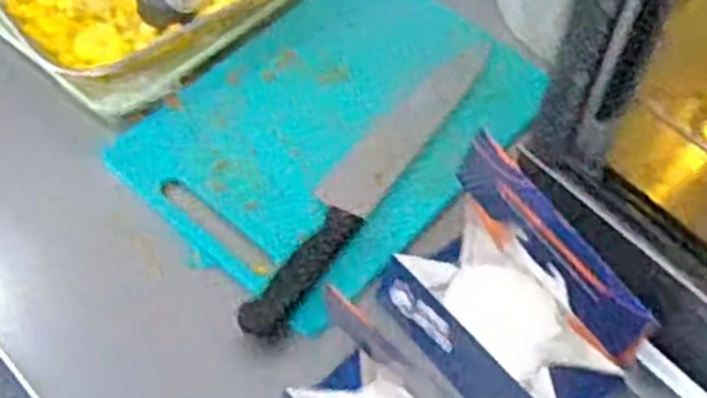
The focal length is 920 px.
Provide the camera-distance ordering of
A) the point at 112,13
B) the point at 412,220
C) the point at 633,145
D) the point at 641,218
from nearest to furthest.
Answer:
the point at 641,218 < the point at 633,145 < the point at 412,220 < the point at 112,13

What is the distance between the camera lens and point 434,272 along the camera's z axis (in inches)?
27.33

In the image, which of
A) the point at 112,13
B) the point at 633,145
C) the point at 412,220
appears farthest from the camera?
the point at 112,13

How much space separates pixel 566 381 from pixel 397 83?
0.30 metres

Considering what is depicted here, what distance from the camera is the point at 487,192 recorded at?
63.2 cm

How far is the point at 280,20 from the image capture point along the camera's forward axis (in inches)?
34.46

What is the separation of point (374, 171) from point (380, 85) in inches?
3.64

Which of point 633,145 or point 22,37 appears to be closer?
point 633,145

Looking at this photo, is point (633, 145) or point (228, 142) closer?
point (633, 145)

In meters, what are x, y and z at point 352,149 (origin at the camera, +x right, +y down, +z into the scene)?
(-0.001, -0.042, 0.790)

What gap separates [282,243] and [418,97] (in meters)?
0.19

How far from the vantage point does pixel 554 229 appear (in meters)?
0.60

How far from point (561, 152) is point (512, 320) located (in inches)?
5.91

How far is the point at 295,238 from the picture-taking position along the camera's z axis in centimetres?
74.1

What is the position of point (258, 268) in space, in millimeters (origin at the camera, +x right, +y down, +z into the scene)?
(-75, 55, 733)

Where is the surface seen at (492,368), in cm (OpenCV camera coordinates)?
(10.0, 12.2, 66.0)

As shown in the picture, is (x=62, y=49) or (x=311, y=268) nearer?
(x=311, y=268)

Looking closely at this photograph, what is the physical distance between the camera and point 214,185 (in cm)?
76.9

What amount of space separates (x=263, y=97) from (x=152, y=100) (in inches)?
3.82

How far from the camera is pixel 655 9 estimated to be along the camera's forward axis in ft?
1.57

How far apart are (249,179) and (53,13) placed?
0.25 m

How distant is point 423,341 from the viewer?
2.263 ft

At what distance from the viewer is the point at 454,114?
80.6 centimetres
